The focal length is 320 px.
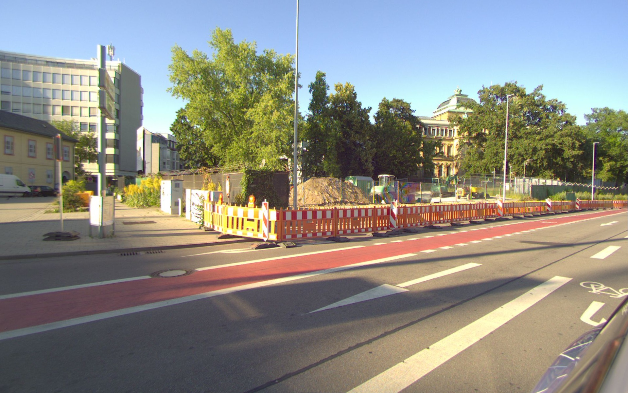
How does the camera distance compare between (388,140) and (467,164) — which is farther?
(467,164)

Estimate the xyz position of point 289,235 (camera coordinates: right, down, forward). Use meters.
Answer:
(-0.61, 1.26, 10.06)

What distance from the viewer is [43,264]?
6945mm

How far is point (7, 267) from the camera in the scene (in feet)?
21.6

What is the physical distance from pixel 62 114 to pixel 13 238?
76.2 metres

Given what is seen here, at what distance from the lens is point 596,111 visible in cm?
7732

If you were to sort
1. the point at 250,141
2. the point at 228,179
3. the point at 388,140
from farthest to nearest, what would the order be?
the point at 388,140 → the point at 250,141 → the point at 228,179

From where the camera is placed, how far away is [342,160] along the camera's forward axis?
2060 inches

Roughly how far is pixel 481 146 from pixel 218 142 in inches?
2505

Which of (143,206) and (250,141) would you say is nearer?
(143,206)

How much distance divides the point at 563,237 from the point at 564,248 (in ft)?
8.61

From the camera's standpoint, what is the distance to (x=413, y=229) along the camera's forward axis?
534 inches

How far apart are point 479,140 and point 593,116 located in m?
30.4

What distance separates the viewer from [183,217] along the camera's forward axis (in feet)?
51.2

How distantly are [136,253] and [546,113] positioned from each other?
75.5 meters

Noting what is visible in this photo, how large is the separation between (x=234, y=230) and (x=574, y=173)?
81.4m

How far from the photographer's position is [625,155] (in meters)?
71.1

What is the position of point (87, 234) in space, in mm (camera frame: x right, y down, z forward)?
(-7082, 1290, 10334)

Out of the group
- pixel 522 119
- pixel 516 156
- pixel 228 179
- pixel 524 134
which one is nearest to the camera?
pixel 228 179

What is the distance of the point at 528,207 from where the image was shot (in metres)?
23.9

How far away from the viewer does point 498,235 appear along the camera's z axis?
38.9 feet

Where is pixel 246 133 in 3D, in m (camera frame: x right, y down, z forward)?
(-7.81, -7.10, 40.22)

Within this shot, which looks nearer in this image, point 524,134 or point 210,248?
point 210,248
